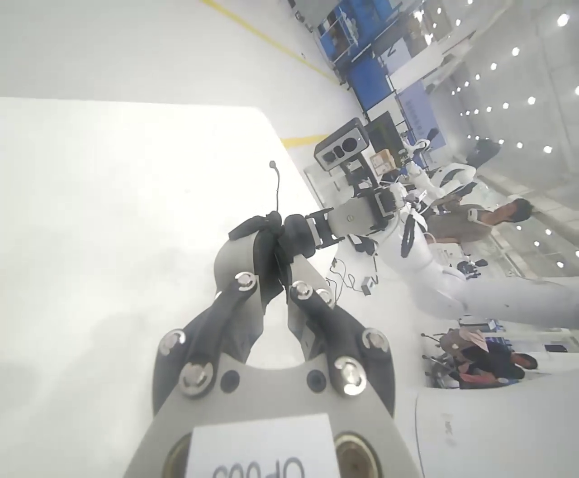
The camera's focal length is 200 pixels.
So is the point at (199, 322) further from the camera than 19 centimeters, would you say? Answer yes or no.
no
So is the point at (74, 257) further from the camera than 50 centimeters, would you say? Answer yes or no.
no
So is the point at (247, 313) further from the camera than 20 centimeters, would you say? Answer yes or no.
no
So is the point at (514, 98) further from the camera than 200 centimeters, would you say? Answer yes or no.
yes
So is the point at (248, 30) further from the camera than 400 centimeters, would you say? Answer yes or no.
no
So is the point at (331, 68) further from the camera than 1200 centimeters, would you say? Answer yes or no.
no
